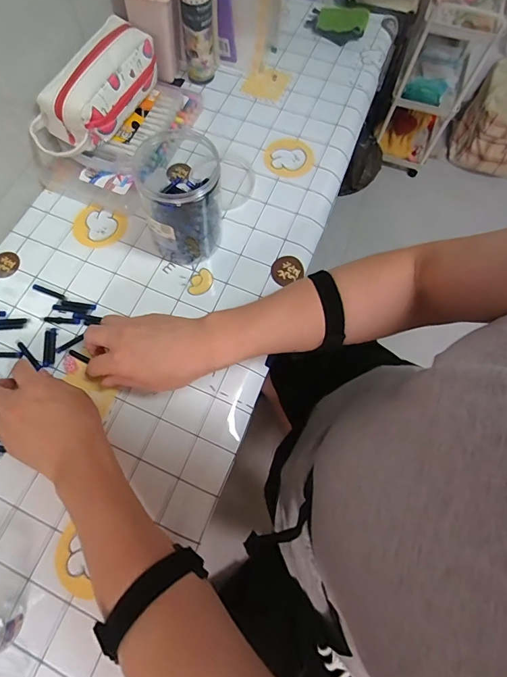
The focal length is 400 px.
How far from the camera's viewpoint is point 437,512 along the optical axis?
29.1 centimetres

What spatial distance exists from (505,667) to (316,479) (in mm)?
254

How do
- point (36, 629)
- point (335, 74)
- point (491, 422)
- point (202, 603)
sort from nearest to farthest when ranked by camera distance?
1. point (491, 422)
2. point (202, 603)
3. point (36, 629)
4. point (335, 74)

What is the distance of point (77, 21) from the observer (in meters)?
0.511

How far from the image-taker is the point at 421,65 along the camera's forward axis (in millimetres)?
1425

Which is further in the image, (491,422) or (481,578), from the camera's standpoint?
(491,422)

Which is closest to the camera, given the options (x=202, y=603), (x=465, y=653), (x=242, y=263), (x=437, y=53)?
(x=465, y=653)

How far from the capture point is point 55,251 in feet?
1.765

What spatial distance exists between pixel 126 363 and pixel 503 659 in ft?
1.120

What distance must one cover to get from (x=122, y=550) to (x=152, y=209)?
1.126 ft

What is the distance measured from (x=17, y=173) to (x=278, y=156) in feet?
1.305

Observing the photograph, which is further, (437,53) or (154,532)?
(437,53)

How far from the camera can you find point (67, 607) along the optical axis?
414 mm

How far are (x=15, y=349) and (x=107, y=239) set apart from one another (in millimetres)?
193

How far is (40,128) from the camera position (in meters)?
0.509

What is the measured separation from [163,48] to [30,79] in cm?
23.7

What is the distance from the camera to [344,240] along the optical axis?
6.150 feet

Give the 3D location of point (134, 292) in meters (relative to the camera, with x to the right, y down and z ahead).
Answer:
(-0.165, -0.066, 0.530)

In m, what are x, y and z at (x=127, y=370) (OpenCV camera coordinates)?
(-0.134, 0.031, 0.416)

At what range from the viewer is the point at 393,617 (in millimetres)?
293

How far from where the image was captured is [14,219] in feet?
1.795

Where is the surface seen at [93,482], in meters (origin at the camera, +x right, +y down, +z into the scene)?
(-0.142, 0.124, 0.358)

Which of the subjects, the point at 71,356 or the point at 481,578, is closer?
the point at 481,578
